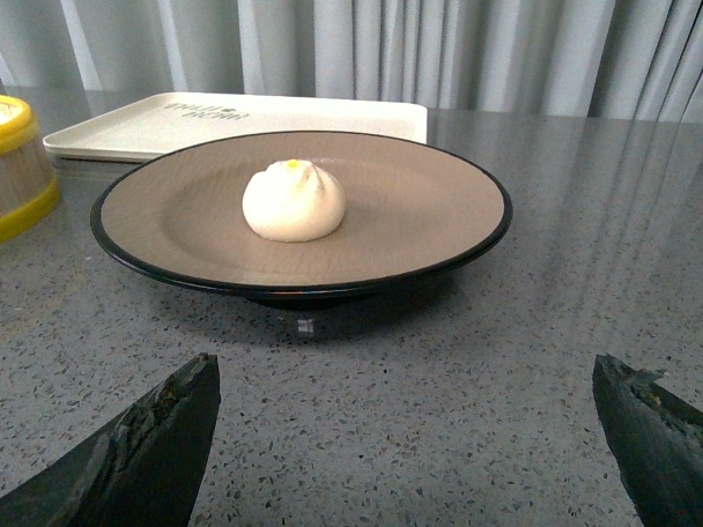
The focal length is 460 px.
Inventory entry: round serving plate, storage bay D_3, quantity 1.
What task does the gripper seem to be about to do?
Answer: Picking up the bun
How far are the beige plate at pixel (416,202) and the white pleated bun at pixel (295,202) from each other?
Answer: 8.7 centimetres
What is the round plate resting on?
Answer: A grey speckled tabletop
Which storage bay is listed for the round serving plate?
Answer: Bay D_3
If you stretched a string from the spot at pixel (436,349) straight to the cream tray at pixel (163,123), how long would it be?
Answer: 50.2 centimetres
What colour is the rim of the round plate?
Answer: The rim of the plate is black.
